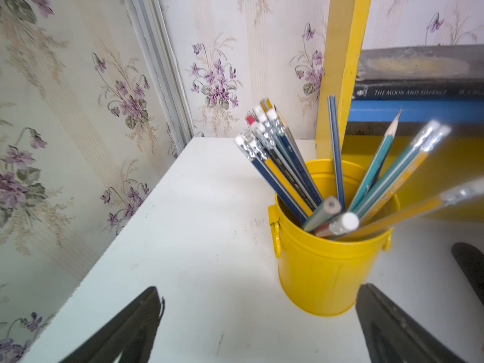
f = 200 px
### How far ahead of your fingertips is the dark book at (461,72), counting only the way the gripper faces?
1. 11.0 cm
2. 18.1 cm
2.

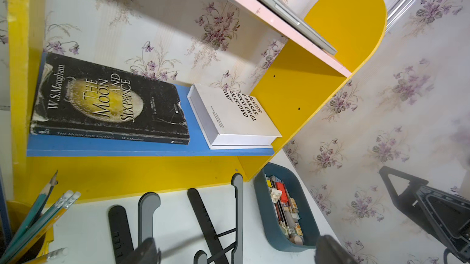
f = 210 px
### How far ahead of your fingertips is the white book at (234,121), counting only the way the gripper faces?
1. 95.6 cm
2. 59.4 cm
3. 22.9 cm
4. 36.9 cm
4.

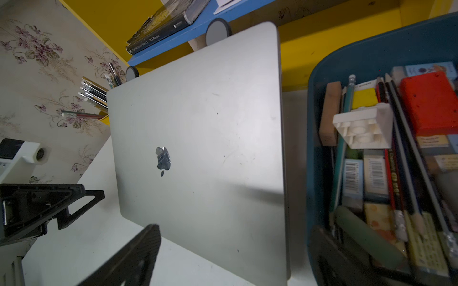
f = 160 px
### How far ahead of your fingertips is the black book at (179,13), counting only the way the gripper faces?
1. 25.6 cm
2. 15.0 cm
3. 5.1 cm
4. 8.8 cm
1.

